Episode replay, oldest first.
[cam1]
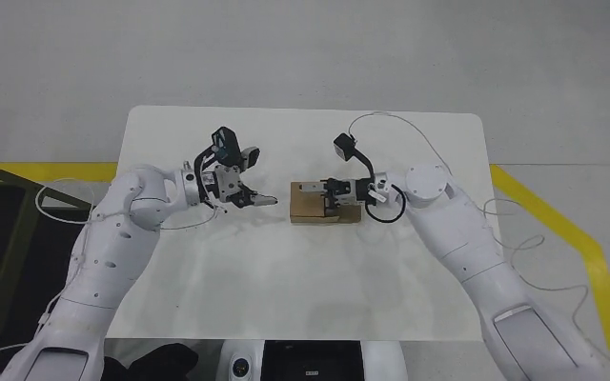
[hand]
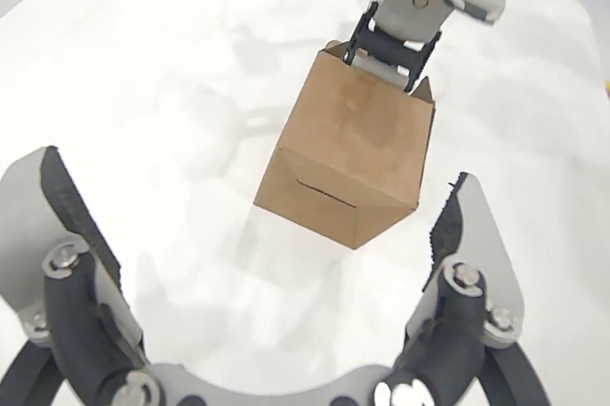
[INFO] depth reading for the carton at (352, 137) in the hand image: 0.202 m
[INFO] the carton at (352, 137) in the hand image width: 0.081 m
